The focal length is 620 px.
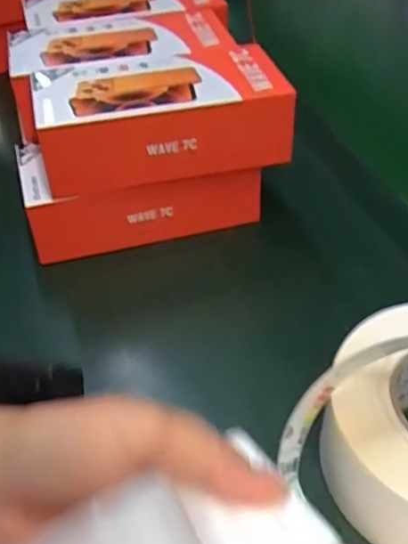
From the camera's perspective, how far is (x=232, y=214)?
50.4 centimetres

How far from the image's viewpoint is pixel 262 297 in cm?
62.5

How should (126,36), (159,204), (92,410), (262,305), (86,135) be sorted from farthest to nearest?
1. (262,305)
2. (126,36)
3. (159,204)
4. (86,135)
5. (92,410)

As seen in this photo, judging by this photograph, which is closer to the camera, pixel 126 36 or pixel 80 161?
pixel 80 161

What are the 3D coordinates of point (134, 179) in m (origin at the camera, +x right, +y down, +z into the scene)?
(-0.051, -0.067, 0.456)

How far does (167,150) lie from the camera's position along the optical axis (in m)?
0.448

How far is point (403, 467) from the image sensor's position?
28.9cm

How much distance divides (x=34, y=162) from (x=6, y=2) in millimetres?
358

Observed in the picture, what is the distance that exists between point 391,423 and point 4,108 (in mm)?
662

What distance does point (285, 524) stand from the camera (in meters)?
0.210

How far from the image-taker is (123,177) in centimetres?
45.0

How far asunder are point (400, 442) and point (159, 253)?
0.934ft

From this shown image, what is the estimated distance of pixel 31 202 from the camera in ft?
1.484

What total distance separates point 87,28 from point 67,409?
0.435m

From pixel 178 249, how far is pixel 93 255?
0.076 metres

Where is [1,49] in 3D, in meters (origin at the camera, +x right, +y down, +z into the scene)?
(-0.232, -0.253, 0.728)

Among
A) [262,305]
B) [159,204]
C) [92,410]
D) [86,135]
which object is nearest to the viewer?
[92,410]

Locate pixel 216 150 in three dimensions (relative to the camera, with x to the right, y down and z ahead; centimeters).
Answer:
(0.9, -8.7, 45.8)

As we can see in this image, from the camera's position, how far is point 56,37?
516 mm

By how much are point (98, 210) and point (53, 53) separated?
0.149 meters

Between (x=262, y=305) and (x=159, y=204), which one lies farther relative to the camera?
(x=262, y=305)

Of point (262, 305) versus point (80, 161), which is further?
point (262, 305)

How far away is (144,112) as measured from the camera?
0.433 meters
